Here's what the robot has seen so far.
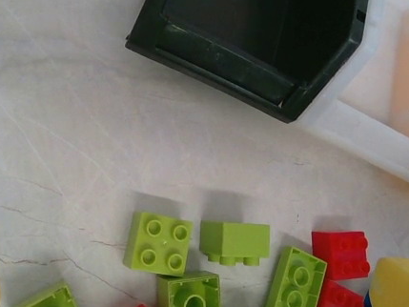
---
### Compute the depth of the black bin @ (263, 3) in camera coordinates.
0.291 m

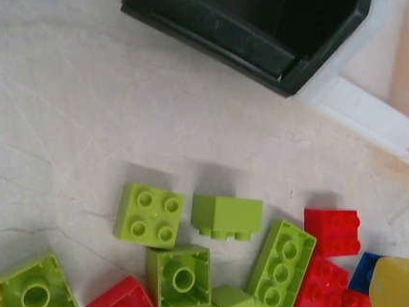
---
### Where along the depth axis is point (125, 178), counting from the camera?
0.221 m

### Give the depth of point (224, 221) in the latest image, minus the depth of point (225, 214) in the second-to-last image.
-0.039 m

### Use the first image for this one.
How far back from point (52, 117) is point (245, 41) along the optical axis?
0.064 m

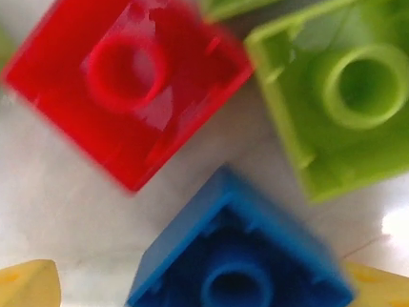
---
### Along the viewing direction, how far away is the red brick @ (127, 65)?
0.070 m

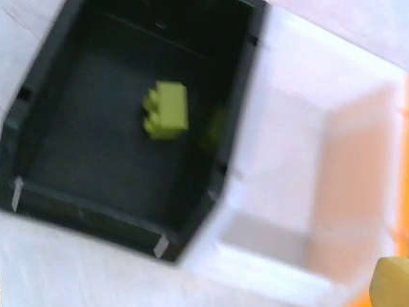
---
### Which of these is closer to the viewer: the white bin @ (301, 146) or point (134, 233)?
point (134, 233)

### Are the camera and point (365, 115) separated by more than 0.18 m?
yes

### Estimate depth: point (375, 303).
0.097 m

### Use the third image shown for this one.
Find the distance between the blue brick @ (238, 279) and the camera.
0.084 m

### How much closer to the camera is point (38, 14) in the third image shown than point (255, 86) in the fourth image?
0.153 m

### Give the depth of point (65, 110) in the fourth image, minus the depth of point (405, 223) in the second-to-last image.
0.169 m

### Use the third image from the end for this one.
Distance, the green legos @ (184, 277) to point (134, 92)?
0.113 m

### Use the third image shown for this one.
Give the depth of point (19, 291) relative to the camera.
0.072 m

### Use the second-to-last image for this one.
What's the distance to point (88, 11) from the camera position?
0.065 m

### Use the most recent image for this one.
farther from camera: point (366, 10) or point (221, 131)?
point (366, 10)

